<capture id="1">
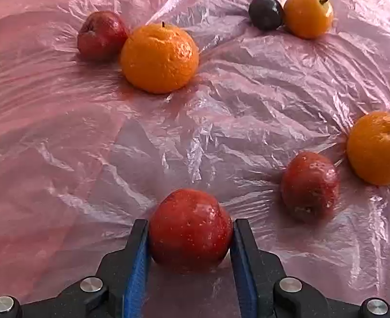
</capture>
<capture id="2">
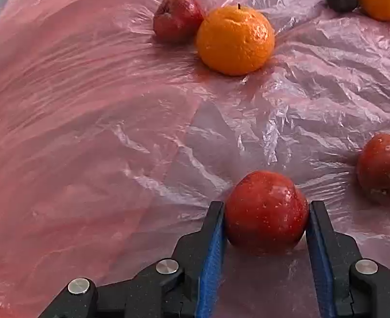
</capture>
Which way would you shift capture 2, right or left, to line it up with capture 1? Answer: left
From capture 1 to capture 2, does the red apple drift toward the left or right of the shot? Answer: right
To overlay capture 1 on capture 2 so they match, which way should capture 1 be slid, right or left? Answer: right
